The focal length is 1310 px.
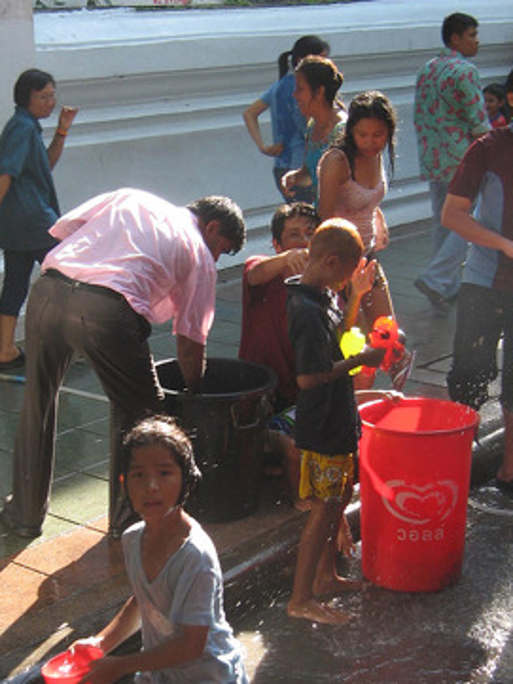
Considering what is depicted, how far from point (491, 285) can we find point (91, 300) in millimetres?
2116

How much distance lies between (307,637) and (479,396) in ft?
6.36

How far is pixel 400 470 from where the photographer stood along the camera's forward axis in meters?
5.25

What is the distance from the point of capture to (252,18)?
11.0 meters

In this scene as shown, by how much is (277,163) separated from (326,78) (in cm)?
173

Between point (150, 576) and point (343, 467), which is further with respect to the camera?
point (343, 467)

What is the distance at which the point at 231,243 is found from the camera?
5342 mm

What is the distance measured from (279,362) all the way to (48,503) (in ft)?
4.12

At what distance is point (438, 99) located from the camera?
31.0 feet

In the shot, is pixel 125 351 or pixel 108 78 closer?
pixel 125 351

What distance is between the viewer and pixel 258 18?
11.1 meters

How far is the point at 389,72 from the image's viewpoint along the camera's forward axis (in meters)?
12.7

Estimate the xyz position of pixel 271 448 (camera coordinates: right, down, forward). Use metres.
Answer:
(0.07, 0.49, 6.07)

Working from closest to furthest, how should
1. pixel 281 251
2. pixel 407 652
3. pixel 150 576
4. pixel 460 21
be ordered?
1. pixel 150 576
2. pixel 407 652
3. pixel 281 251
4. pixel 460 21

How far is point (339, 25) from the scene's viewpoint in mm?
11935

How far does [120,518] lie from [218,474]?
0.55 meters

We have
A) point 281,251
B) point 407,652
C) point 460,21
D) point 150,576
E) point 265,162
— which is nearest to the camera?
point 150,576

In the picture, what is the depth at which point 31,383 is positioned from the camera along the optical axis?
5379mm

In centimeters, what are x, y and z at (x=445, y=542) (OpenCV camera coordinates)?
(78, 82, 535)

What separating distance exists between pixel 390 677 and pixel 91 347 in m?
1.68

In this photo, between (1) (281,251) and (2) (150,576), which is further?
(1) (281,251)

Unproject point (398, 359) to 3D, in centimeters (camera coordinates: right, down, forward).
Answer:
(61, 8, 569)

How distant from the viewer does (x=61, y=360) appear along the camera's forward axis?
210 inches
